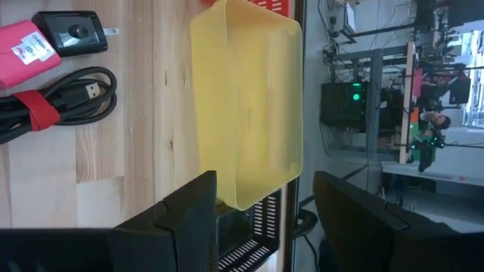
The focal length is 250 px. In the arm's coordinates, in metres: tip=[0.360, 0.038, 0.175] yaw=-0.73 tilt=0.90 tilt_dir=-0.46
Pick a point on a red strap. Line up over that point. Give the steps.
Red strap: pixel (44, 114)
Where the gripper would land: (97, 137)
Offset right in the picture ≈ -0.044 m
Offset up in the picture ≈ 0.025 m
Picture right, in the arm's axes = (cos(yaw), sin(yaw)) = (cos(-0.73), sin(-0.73)) = (0.745, -0.667)
Picture up, in the arm's axes = (-sin(yaw), cos(yaw)) = (0.667, 0.745)
Move = offset right × picture right + offset up × picture up = -0.044 × (0.745, -0.667) + 0.025 × (0.667, 0.745) = (-0.016, 0.048) m
New position = tip + move = (0.360, 0.038) + (-0.016, 0.048) = (0.344, 0.086) m
Distance to move = √((-0.016)² + 0.048²) = 0.051 m
Lined up before moving (within 0.02 m)? 0.051 ≥ 0.02, so no
